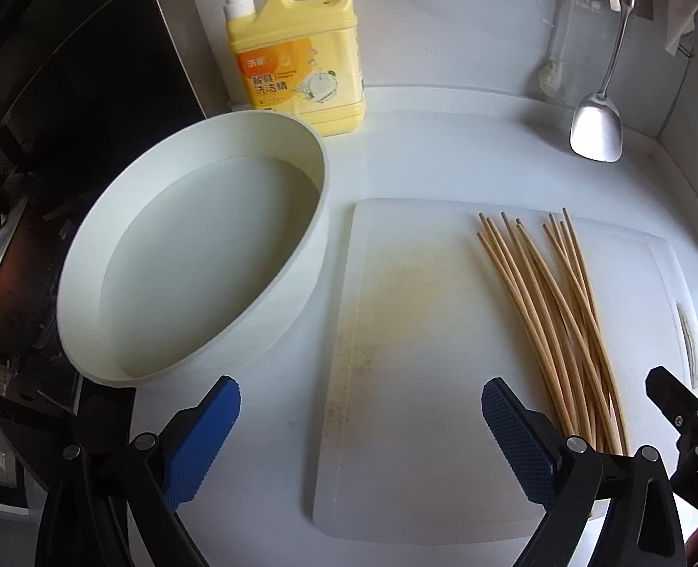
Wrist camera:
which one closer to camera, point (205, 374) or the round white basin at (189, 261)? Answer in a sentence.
Measured from the camera, the closer of point (205, 374) and the round white basin at (189, 261) is point (205, 374).
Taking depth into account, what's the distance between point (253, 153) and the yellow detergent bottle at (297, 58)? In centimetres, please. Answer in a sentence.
A string stretched from point (253, 153) to the yellow detergent bottle at (297, 58) would measure 11.9cm.
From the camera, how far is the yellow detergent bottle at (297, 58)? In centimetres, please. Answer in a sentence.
The yellow detergent bottle at (297, 58) lies at roughly 25.2cm from the camera.
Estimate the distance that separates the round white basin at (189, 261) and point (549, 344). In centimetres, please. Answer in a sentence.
The Euclidean distance from the round white basin at (189, 261) to point (549, 344) measures 30.7cm.
